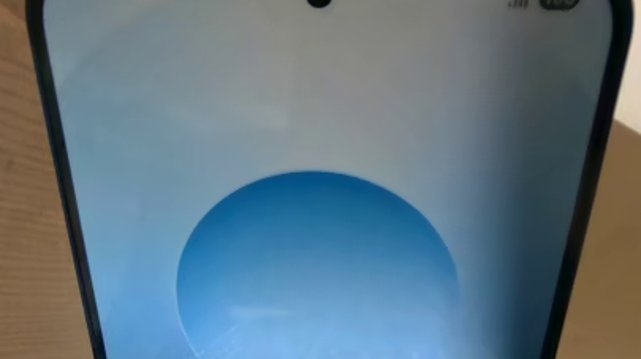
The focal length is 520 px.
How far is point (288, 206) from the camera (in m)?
0.08
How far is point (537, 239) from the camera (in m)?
0.08
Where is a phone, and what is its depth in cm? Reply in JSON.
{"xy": [329, 106], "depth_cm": 7.1}
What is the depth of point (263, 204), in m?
0.08
